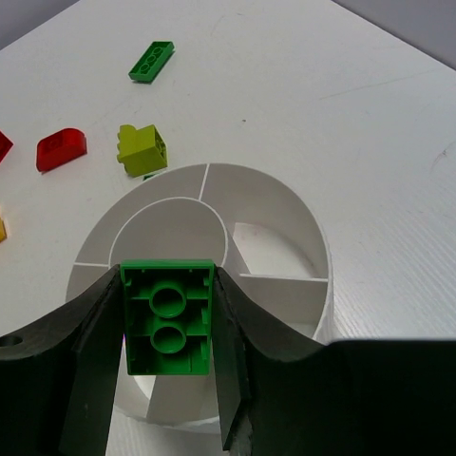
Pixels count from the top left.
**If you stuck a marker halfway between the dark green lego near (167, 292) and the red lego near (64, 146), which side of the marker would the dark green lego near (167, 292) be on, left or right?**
right

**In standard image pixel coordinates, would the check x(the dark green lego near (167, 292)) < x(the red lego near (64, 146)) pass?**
no

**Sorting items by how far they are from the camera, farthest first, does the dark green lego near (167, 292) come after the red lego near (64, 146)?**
yes

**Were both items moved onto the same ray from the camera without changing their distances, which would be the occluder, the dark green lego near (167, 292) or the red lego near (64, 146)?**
the dark green lego

